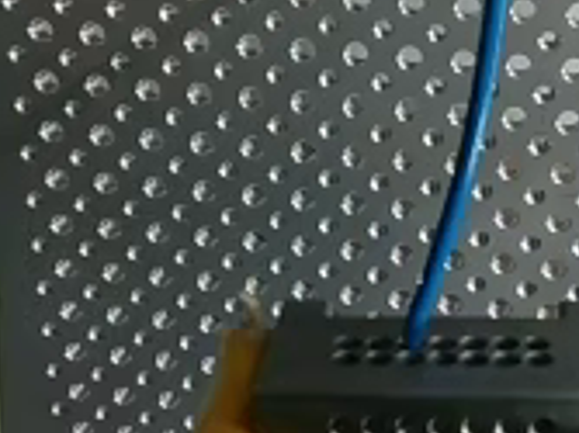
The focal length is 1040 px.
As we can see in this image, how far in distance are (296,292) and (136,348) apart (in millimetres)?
76

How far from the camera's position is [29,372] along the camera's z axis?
0.475 metres

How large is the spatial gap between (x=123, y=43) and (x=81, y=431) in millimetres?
183

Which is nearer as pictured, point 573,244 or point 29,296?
point 573,244

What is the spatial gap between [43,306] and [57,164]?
6.6 cm

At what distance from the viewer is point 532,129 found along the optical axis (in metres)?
0.378

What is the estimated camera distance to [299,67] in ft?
1.280

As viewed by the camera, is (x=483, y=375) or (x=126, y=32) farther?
(x=126, y=32)

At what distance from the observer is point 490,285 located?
16.04 inches

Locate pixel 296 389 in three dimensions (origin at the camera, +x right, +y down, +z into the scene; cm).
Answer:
(0.1, 1.9, 11.7)

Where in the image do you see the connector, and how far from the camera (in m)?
(442,361), 0.120 m

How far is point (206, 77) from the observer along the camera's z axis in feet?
1.317

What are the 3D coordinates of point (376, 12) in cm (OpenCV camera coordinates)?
(3.1, -7.4, 37.5)

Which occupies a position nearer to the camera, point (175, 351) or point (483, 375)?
point (483, 375)

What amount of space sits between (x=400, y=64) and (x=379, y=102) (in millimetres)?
17

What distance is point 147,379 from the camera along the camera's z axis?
0.466 meters

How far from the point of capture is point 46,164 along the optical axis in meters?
0.432

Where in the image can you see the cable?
[476, 88]

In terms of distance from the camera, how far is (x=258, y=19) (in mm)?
387
